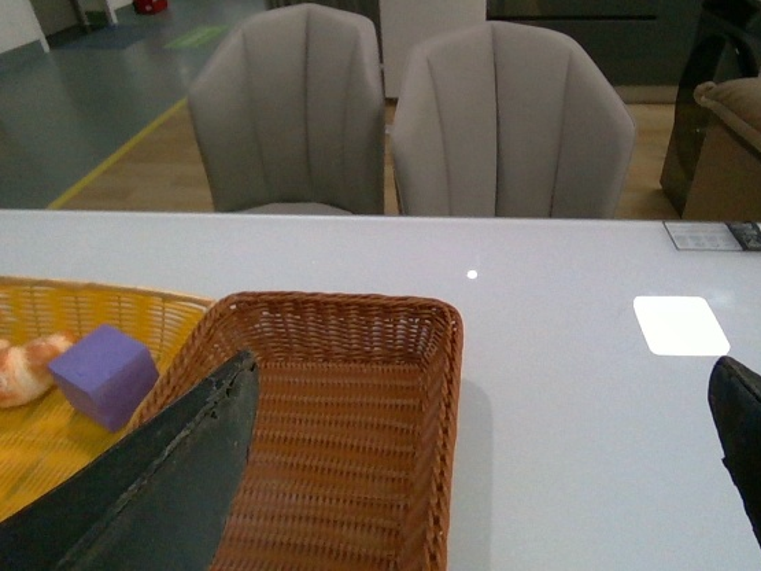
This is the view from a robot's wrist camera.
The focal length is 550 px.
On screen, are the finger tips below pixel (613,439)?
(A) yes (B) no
B
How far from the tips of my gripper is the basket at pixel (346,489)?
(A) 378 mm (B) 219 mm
A
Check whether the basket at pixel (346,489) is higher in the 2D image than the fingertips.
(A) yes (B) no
B
